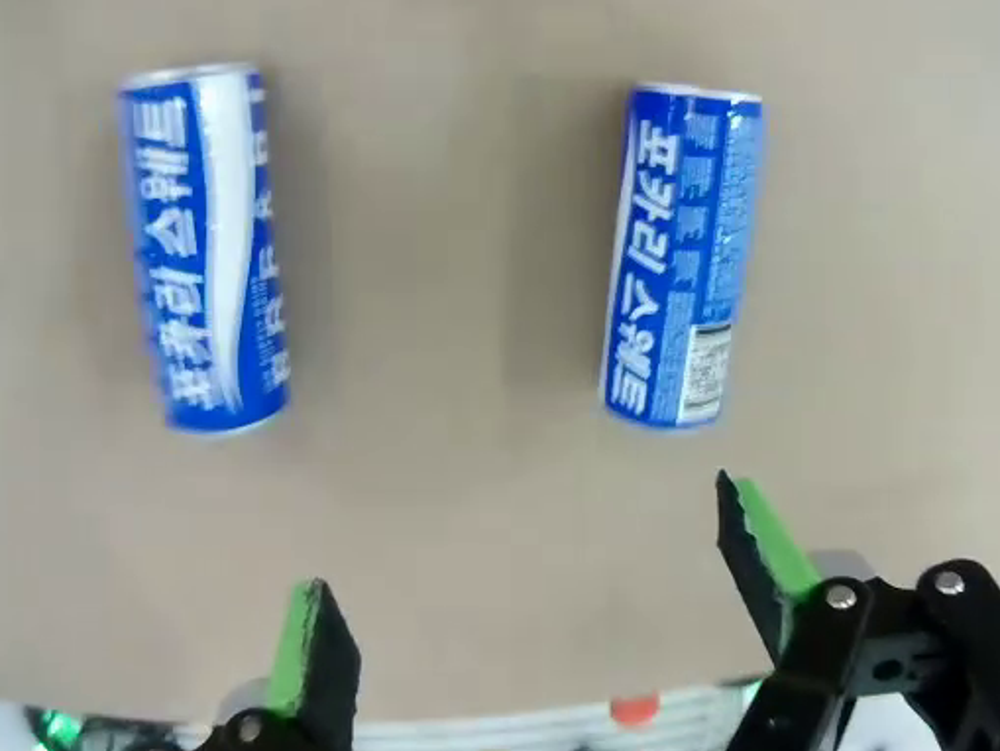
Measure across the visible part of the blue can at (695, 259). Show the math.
Actual span ≈ 4.8 cm
Endpoints: (613, 251), (744, 264)
Span in pixels = sqrt((744 - 613)^2 + (264 - 251)^2) = 132 px
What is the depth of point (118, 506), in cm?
31.5
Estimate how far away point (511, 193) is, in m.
0.273
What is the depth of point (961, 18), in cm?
25.1
